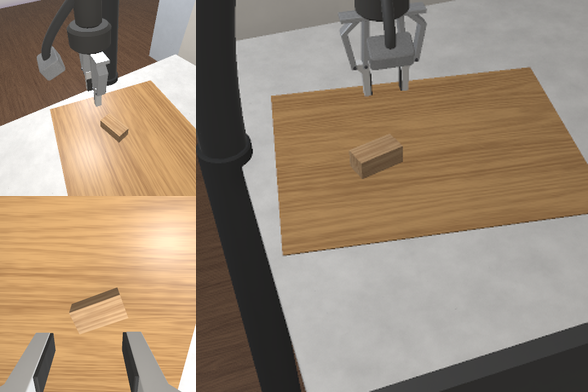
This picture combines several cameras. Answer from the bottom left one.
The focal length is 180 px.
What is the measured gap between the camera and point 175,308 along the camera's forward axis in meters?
0.29

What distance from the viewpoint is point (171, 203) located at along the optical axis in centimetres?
24.4

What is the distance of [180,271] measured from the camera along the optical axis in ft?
0.90

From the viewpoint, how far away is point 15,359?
1.073 ft

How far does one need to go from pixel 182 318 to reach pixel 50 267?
224 mm

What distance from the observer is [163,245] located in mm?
261

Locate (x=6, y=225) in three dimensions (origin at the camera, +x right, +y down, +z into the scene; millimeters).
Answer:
(-126, -93, 249)

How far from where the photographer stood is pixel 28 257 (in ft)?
0.87

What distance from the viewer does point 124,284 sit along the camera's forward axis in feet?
0.92

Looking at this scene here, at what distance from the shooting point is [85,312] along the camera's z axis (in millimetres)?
259

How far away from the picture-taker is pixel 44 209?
0.799 ft

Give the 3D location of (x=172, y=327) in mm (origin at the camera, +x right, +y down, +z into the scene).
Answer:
(124, 56, 306)

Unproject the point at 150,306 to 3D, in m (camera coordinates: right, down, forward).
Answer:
(0.083, 0.021, 0.293)
